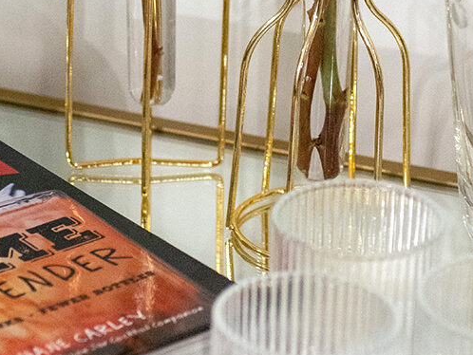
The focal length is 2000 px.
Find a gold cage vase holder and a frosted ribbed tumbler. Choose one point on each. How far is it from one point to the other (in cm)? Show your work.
Gold cage vase holder: pixel (150, 36), depth ≈ 83.2 cm
Frosted ribbed tumbler: pixel (359, 235), depth ≈ 68.0 cm
Offset across the image ≈ 9.9 cm
Depth offset = 83.2 − 68.0 = 15.2 cm
Total distance = √(offset across the image² + depth offset²) = √(9.9² + 15.2²) = 18.1 cm
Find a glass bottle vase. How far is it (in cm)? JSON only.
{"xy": [327, 56], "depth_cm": 79.2}
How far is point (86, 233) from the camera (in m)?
0.737
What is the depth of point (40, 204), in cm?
75.5
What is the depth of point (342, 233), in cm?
68.0
